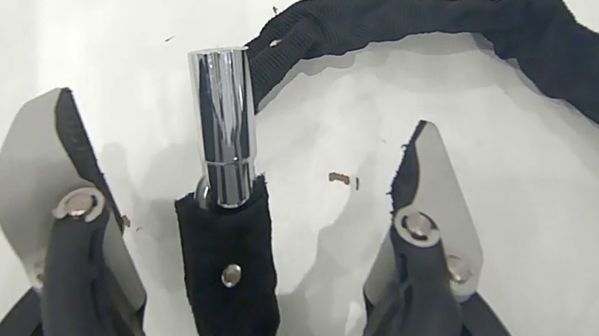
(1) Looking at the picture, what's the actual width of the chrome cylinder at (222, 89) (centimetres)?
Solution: 1.6 centimetres
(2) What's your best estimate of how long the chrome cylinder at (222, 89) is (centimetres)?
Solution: 4.6 centimetres
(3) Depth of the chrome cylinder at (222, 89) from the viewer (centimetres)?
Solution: 11.3 centimetres
